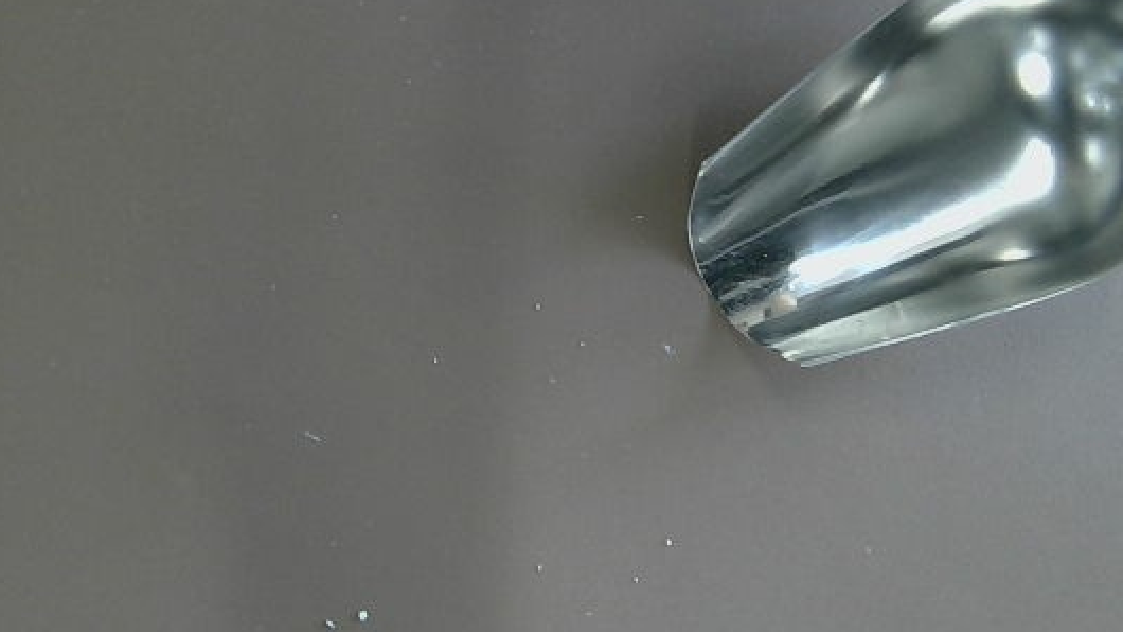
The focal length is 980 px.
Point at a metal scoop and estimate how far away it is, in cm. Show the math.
Pixel: (994, 143)
Edge pixels: (903, 4), (1099, 272)
Apparent size = √((1099 - 903)² + (272 - 4)²) = 332 px
True size ≈ 9.6 cm
Distance = focal length · true size / apparent size = 980 · 9.6 / 332 = 28.3 cm
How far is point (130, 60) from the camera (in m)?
0.315
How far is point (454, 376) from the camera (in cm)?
31.7
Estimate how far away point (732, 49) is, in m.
0.315
